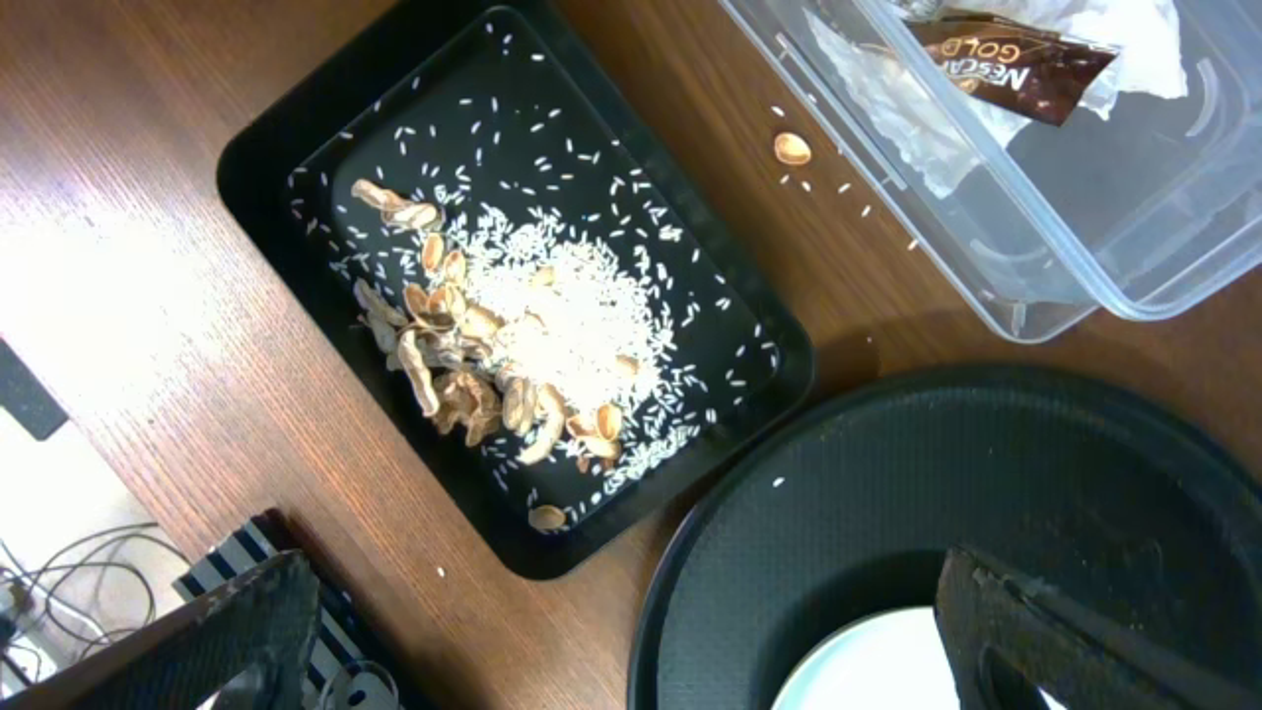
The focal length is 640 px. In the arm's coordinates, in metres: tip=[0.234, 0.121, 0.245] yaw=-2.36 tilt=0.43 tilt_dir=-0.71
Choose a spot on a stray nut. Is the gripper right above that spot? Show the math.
Stray nut: at (791, 146)
Going straight down, the gripper lands at: (647, 403)
Gap right in the image ~ 0.077 m
Gap up in the image ~ 0.140 m
Image right, in the arm's axes = (cos(yaw), sin(yaw)) = (cos(-2.36), sin(-2.36)) = (-0.710, -0.704)
Image up, in the arm's axes = (-sin(yaw), cos(yaw)) = (0.704, -0.710)
Move = gap right * image right + gap up * image up = 0.077 * (-0.710, -0.704) + 0.140 * (0.704, -0.710) = (0.044, -0.154) m
Target = tip + move = (0.234, 0.121) + (0.044, -0.154) = (0.278, -0.033) m
Distance to move = sqrt(0.044**2 + (-0.154)**2) = 0.160 m
Lined up (within 0.02 m)? 0.160 >= 0.02, so no
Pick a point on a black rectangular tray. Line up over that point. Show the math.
Black rectangular tray: at (444, 56)
Going straight down, the gripper lands at: (647, 403)
Gap right in the image ~ -0.112 m
Gap up in the image ~ 0.188 m
Image right, in the arm's axes = (cos(yaw), sin(yaw)) = (cos(-2.36), sin(-2.36)) = (-0.710, -0.704)
Image up, in the arm's axes = (-sin(yaw), cos(yaw)) = (0.704, -0.710)
Move = gap right * image right + gap up * image up = -0.112 * (-0.710, -0.704) + 0.188 * (0.704, -0.710) = (0.212, -0.055) m
Target = tip + move = (0.234, 0.121) + (0.212, -0.055) = (0.446, 0.066) m
Distance to move = sqrt(0.212**2 + (-0.055)**2) = 0.219 m
Already lined up (within 0.02 m)? 0.219 >= 0.02, so no
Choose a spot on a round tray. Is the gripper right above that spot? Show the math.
Round tray: at (1018, 462)
Going straight down, the gripper lands at: (647, 403)
Gap right in the image ~ 0.202 m
Gap up in the image ~ -0.030 m
Image right, in the arm's axes = (cos(yaw), sin(yaw)) = (cos(-2.36), sin(-2.36)) = (-0.710, -0.704)
Image up, in the arm's axes = (-sin(yaw), cos(yaw)) = (0.704, -0.710)
Move = gap right * image right + gap up * image up = 0.202 * (-0.710, -0.704) + (-0.030) * (0.704, -0.710) = (-0.165, -0.121) m
Target = tip + move = (0.234, 0.121) + (-0.165, -0.121) = (0.069, 0.000) m
Distance to move = sqrt((-0.165)**2 + (-0.121)**2) = 0.205 m
Lined up (within 0.02 m)? 0.205 >= 0.02, so no
